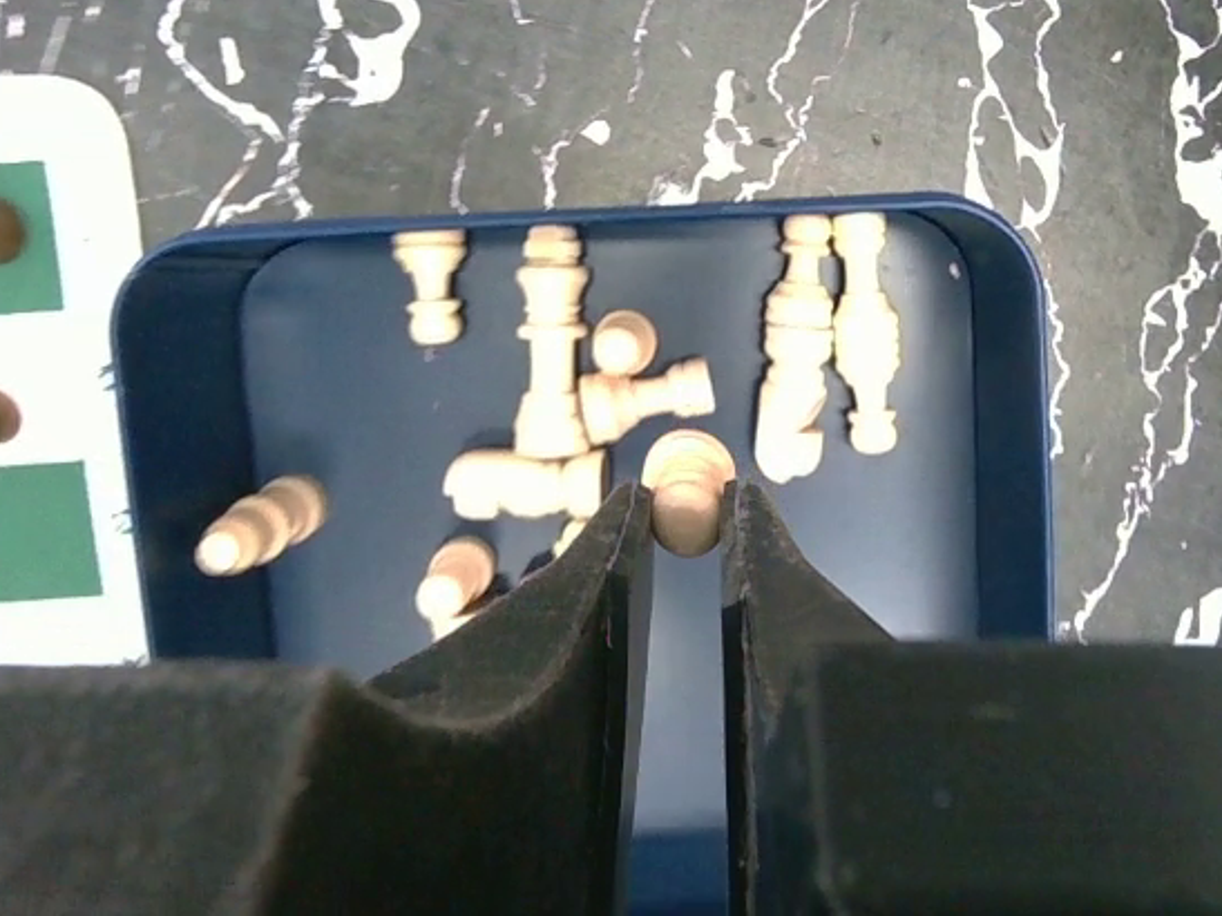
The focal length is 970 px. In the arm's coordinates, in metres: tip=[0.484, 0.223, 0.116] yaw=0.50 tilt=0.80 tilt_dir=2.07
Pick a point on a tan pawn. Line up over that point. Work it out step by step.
Tan pawn: pixel (691, 463)
Where the gripper would land: (700, 430)
Offset right in the picture ≈ 0.001 m
Offset up in the picture ≈ 0.005 m (measured in the arm's xy plane; from this camera angle, the point appears below the landing spot)
Picture right, in the arm's axes = (cos(yaw), sin(yaw)) = (cos(0.50), sin(0.50)) = (0.878, 0.479)
Picture up, in the arm's axes = (-sin(yaw), cos(yaw)) = (-0.479, 0.878)
Move = offset right × picture right + offset up × picture up = 0.001 × (0.878, 0.479) + 0.005 × (-0.479, 0.878) = (-0.002, 0.005) m
New position = tip + move = (0.484, 0.223) + (-0.002, 0.005) = (0.482, 0.228) m
Distance to move = √((-0.002)² + 0.005²) = 0.005 m
Lined up to begin with (within 0.02 m)? 0.005 < 0.02, so yes
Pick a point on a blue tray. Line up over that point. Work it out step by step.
Blue tray: pixel (258, 325)
Where the gripper would land: (700, 430)
Offset right in the picture ≈ -0.110 m
Offset up in the picture ≈ 0.027 m
Picture right, in the arm's axes = (cos(yaw), sin(yaw)) = (cos(0.50), sin(0.50)) = (0.878, 0.479)
Picture up, in the arm's axes = (-sin(yaw), cos(yaw)) = (-0.479, 0.878)
Move = offset right × picture right + offset up × picture up = -0.110 × (0.878, 0.479) + 0.027 × (-0.479, 0.878) = (-0.110, -0.029) m
New position = tip + move = (0.484, 0.223) + (-0.110, -0.029) = (0.374, 0.194) m
Distance to move = √((-0.110)² + (-0.029)²) = 0.114 m
Lined up to begin with (within 0.02 m)? 0.114 ≥ 0.02, so no
